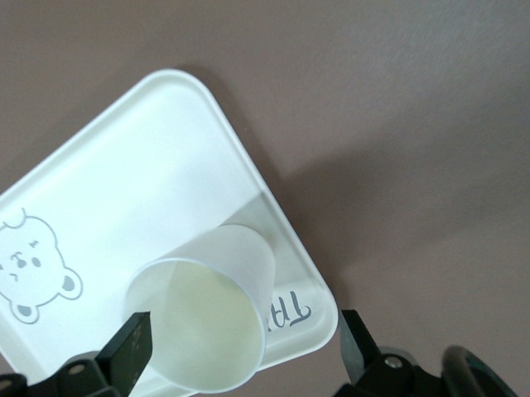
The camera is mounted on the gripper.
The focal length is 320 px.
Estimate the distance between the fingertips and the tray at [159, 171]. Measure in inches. 4.8
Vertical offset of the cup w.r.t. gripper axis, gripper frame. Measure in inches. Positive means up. -0.8
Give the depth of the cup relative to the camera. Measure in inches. 7.7
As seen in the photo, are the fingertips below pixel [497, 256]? yes
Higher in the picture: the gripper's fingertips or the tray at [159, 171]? the tray at [159, 171]
